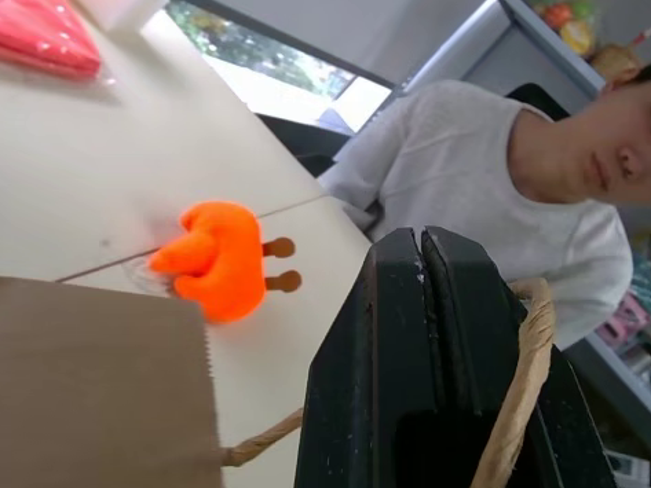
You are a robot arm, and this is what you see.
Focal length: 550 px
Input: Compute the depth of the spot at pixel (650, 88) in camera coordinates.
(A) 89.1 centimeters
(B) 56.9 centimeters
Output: (B)
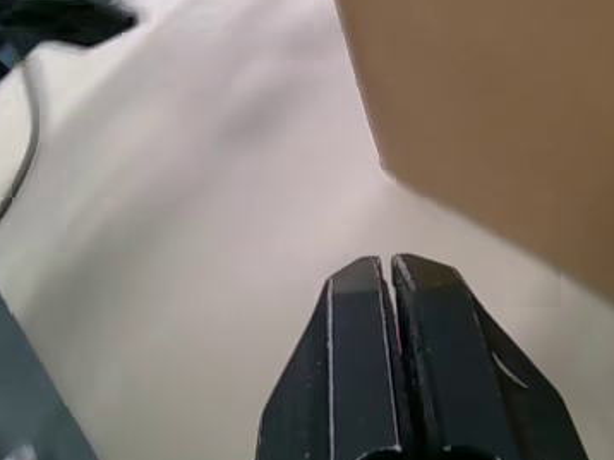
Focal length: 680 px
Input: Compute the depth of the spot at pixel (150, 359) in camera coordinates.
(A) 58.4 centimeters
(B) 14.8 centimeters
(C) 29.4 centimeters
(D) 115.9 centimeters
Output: (C)
